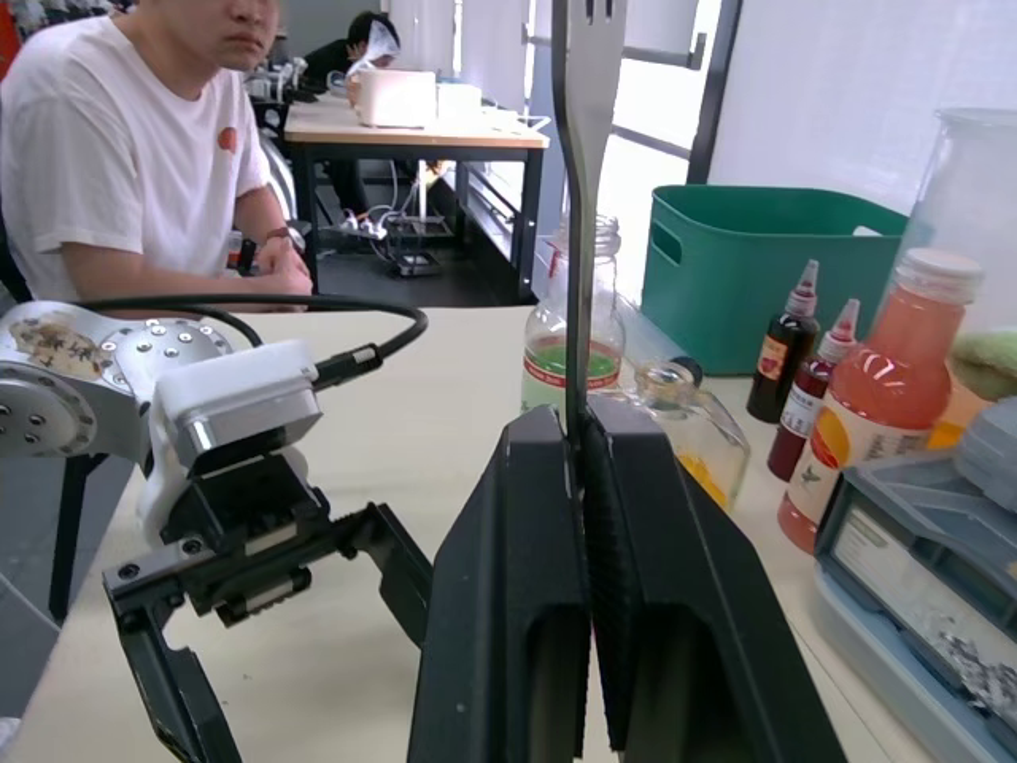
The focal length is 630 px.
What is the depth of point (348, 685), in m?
0.295
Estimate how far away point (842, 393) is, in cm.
37.3
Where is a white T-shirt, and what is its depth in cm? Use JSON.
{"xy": [115, 162], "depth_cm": 82.2}
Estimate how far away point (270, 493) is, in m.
0.220
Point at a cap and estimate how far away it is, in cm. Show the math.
Pixel: (933, 274)
Edge pixels: (931, 297), (946, 252)
Span in the image = sqrt((946 - 931)^2 + (297 - 252)^2) = 47 px
True span: about 2.5 cm
Distance = focal length * true span / span in the image = 630 * 2.5 / 47 = 33.5 cm
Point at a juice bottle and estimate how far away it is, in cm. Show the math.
Pixel: (887, 396)
Edge pixels: (802, 547), (963, 258)
Span in the image = sqrt((963 - 802)^2 + (547 - 258)^2) = 331 px
True span: about 19.7 cm
Distance = focal length * true span / span in the image = 630 * 19.7 / 331 = 37.5 cm
